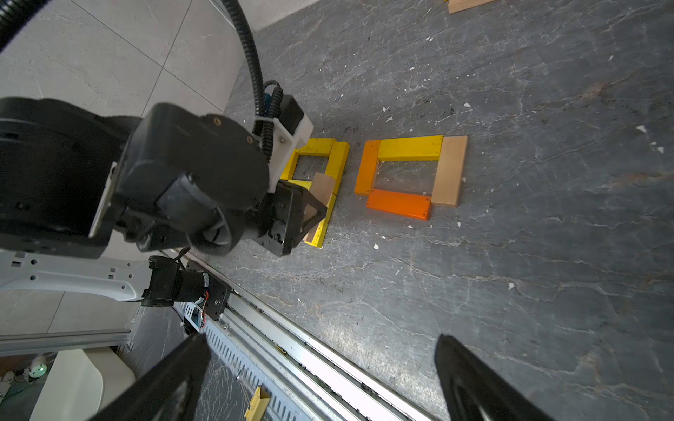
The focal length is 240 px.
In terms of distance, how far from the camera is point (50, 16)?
20.78 inches

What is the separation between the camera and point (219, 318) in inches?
19.71

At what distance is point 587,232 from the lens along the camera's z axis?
0.23 metres

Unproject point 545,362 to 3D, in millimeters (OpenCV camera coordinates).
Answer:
(210, 135, 223)

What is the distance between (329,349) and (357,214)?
194 millimetres

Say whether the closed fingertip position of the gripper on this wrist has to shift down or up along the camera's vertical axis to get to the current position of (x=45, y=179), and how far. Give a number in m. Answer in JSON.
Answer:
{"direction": "up", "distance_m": 0.066}

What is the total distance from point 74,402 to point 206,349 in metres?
0.88

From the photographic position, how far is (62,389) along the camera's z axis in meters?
0.63

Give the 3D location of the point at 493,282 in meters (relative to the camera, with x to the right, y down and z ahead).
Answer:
(0.187, 0.074, 0.261)

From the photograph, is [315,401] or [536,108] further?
[315,401]

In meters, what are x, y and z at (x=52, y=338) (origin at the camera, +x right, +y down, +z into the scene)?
(-0.701, 0.306, 0.605)

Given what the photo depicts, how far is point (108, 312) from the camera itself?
27.11 inches

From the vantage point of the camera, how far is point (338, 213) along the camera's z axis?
0.40m

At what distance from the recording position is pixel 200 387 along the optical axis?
3.20 inches

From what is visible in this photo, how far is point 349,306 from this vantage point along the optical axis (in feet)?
1.14

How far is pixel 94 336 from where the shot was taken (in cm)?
66.3

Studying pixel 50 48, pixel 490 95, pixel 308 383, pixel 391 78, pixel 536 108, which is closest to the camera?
pixel 536 108

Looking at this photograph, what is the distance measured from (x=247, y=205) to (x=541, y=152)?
327 mm

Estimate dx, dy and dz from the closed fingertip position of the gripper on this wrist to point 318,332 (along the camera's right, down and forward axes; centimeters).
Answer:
(-1.0, 12.5, 26.8)

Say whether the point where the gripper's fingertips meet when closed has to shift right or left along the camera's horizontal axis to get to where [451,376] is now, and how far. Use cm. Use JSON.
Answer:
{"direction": "right", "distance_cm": 4.7}

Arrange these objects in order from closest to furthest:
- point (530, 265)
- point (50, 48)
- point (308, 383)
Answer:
1. point (530, 265)
2. point (308, 383)
3. point (50, 48)

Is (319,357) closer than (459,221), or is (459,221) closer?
(459,221)

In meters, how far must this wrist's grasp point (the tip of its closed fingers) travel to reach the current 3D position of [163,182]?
0.10

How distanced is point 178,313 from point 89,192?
0.56 m

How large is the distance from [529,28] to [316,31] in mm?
456

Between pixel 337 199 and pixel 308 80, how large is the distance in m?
0.31

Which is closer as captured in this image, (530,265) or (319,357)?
(530,265)
